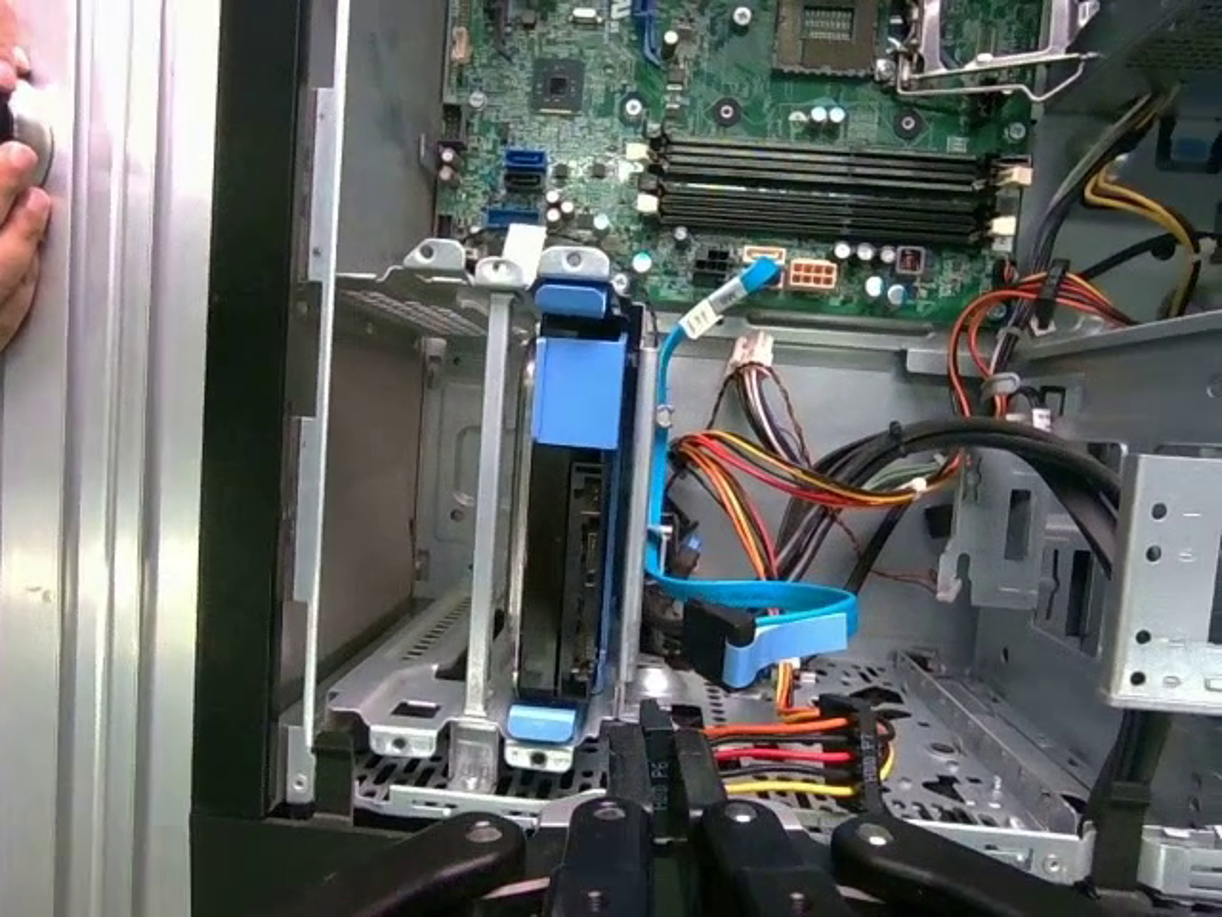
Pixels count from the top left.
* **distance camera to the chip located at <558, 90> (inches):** 12.5
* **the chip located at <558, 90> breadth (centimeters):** 2.1
